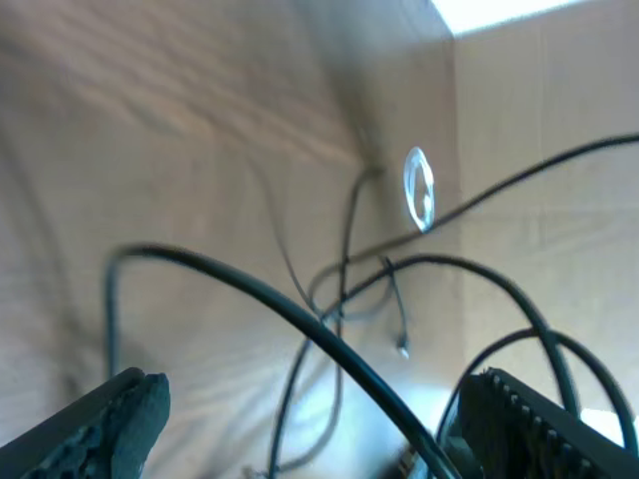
* **camera depth of the surface at (79, 443) (meters):** 0.07
* **the surface at (272, 455) distance to camera (meters):** 0.34
* **point-to-point distance the surface at (128, 137)–the surface at (272, 455) (meters):** 0.26
* **straight-line distance the surface at (340, 429) to the surface at (61, 43) (meters):** 0.40
